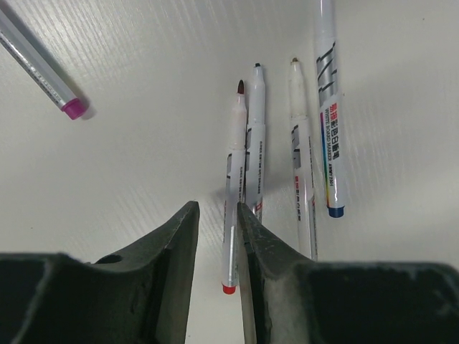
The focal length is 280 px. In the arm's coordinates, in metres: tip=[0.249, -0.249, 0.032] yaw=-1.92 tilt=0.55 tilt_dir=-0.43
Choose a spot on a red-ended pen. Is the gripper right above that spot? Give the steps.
Red-ended pen: pixel (232, 186)
Going straight down, the gripper lands at: (230, 195)
Gap right in the image ~ 0.002 m
Gap up in the image ~ 0.005 m
Image right, in the arm's axes = (cos(yaw), sin(yaw)) = (cos(-1.92), sin(-1.92)) = (-0.342, -0.940)
Image up, in the arm's axes = (-sin(yaw), cos(yaw)) = (0.940, -0.342)
Move = gap right * image right + gap up * image up = 0.002 * (-0.342, -0.940) + 0.005 * (0.940, -0.342) = (0.004, -0.004) m
New position = tip + move = (0.249, -0.249) + (0.004, -0.004) = (0.253, -0.253) m
Distance to move = sqrt(0.004**2 + (-0.004)**2) = 0.006 m
Lined up (within 0.02 m)? 0.006 < 0.02, so yes
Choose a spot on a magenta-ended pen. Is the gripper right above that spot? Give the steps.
Magenta-ended pen: pixel (43, 72)
Going straight down, the gripper lands at: (230, 195)
Gap right in the image ~ -0.091 m
Gap up in the image ~ 0.070 m
Image right, in the arm's axes = (cos(yaw), sin(yaw)) = (cos(-1.92), sin(-1.92)) = (-0.342, -0.940)
Image up, in the arm's axes = (-sin(yaw), cos(yaw)) = (0.940, -0.342)
Move = gap right * image right + gap up * image up = -0.091 * (-0.342, -0.940) + 0.070 * (0.940, -0.342) = (0.097, 0.062) m
New position = tip + move = (0.249, -0.249) + (0.097, 0.062) = (0.346, -0.187) m
Distance to move = sqrt(0.097**2 + 0.062**2) = 0.115 m
Lined up (within 0.02 m)? 0.115 >= 0.02, so no
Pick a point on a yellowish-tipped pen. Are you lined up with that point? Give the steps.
Yellowish-tipped pen: pixel (300, 150)
Going straight down, the gripper lands at: (230, 195)
Gap right in the image ~ 0.039 m
Gap up in the image ~ 0.028 m
Image right, in the arm's axes = (cos(yaw), sin(yaw)) = (cos(-1.92), sin(-1.92)) = (-0.342, -0.940)
Image up, in the arm's axes = (-sin(yaw), cos(yaw)) = (0.940, -0.342)
Move = gap right * image right + gap up * image up = 0.039 * (-0.342, -0.940) + 0.028 * (0.940, -0.342) = (0.013, -0.046) m
New position = tip + move = (0.249, -0.249) + (0.013, -0.046) = (0.262, -0.295) m
Distance to move = sqrt(0.013**2 + (-0.046)**2) = 0.048 m
Lined up (within 0.02 m)? 0.048 >= 0.02, so no
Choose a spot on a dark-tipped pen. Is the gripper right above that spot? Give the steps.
Dark-tipped pen: pixel (254, 144)
Going straight down, the gripper lands at: (230, 195)
Gap right in the image ~ 0.014 m
Gap up in the image ~ 0.031 m
Image right, in the arm's axes = (cos(yaw), sin(yaw)) = (cos(-1.92), sin(-1.92)) = (-0.342, -0.940)
Image up, in the arm's axes = (-sin(yaw), cos(yaw)) = (0.940, -0.342)
Move = gap right * image right + gap up * image up = 0.014 * (-0.342, -0.940) + 0.031 * (0.940, -0.342) = (0.024, -0.024) m
New position = tip + move = (0.249, -0.249) + (0.024, -0.024) = (0.273, -0.273) m
Distance to move = sqrt(0.024**2 + (-0.024)**2) = 0.034 m
Lined up (within 0.02 m)? 0.034 >= 0.02, so no
